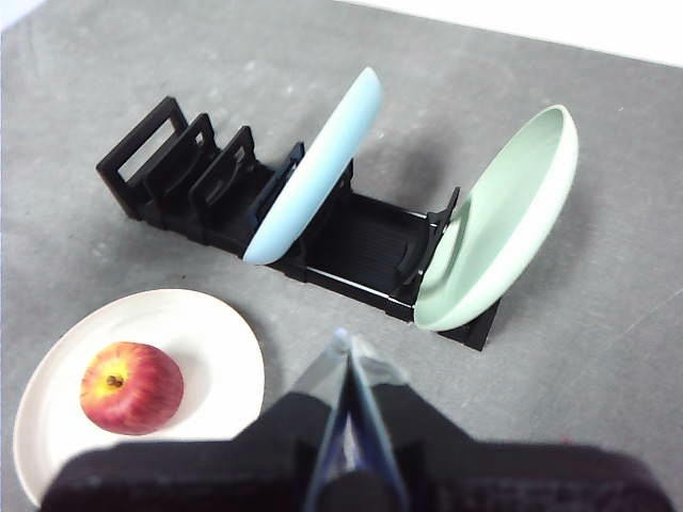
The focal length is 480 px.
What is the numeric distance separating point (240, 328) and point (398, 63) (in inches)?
17.35

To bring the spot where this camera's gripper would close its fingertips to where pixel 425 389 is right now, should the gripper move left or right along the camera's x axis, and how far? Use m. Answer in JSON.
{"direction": "right", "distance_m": 0.064}

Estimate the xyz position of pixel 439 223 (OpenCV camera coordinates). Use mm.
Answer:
(81, -29, 440)

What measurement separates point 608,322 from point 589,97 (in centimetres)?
31.7

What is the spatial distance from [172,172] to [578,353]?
1.410 ft

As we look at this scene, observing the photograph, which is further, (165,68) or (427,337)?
(165,68)

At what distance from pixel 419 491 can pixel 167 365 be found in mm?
358

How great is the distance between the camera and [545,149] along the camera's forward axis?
0.365m

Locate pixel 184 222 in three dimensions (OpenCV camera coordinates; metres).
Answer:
(-0.172, -0.033, 0.498)

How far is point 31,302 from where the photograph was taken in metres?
0.478

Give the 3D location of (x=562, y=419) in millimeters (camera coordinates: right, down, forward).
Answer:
(171, 133, 389)

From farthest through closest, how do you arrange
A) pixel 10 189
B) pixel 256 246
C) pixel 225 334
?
pixel 10 189
pixel 225 334
pixel 256 246

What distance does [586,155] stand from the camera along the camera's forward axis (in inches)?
21.72

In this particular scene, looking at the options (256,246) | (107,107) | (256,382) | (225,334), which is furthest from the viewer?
(107,107)

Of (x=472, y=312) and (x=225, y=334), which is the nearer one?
(x=472, y=312)

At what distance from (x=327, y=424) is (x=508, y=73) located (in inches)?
25.87

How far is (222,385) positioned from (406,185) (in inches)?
11.37

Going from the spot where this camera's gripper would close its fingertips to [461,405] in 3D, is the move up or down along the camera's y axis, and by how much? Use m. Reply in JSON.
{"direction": "down", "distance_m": 0.100}

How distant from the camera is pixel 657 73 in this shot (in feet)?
2.049

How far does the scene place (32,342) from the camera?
45.3 centimetres

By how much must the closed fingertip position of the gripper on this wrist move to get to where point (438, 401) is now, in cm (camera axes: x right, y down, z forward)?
(7.4, 9.7, 26.9)

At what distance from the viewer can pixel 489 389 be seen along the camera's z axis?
16.01 inches

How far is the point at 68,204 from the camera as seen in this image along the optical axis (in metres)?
0.550

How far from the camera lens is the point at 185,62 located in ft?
2.276

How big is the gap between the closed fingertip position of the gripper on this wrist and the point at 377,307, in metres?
0.323

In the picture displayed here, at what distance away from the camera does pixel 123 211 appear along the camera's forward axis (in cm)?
54.0

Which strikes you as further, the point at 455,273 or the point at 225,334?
the point at 225,334
